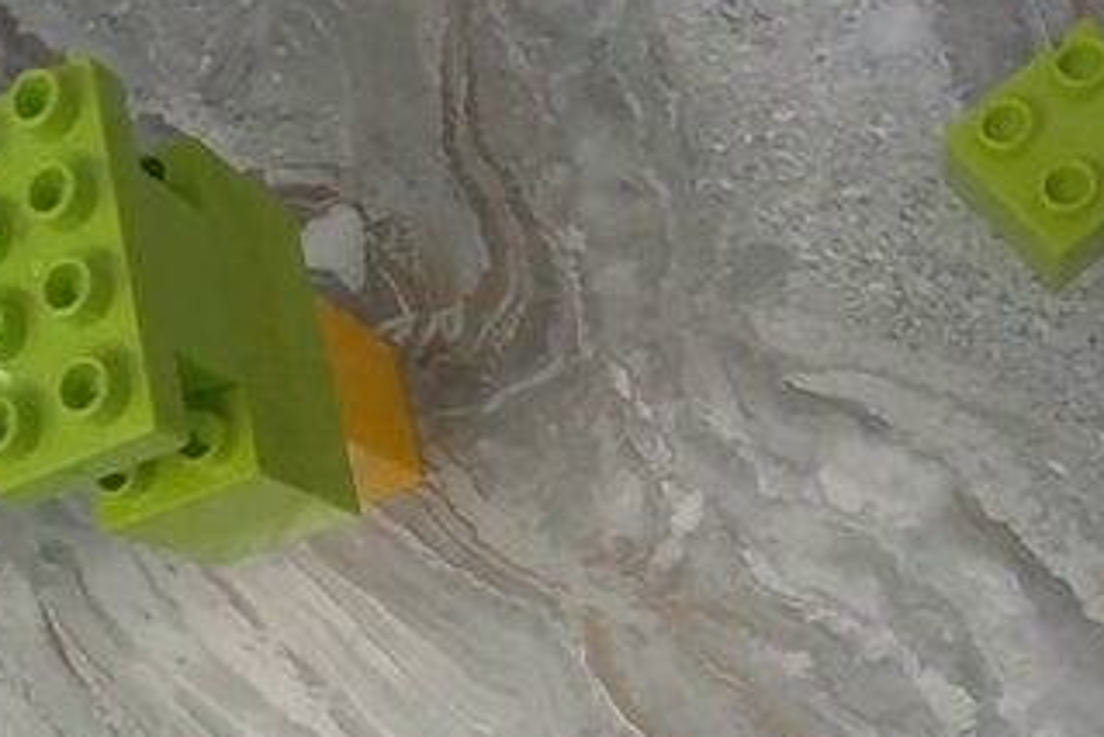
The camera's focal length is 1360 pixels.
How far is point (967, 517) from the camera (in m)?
0.248
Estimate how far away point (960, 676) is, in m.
0.244
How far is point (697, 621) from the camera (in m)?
0.263
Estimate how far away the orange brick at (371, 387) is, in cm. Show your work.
Real span ≈ 3.7 cm
Opposite edges: (358, 319), (393, 492)
Span in pixels = √((393 - 358)² + (492 - 319)²) = 177 px
Distance from the camera = focal length × real span / span in pixels = 1360 × 3.7 / 177 = 28.4 cm
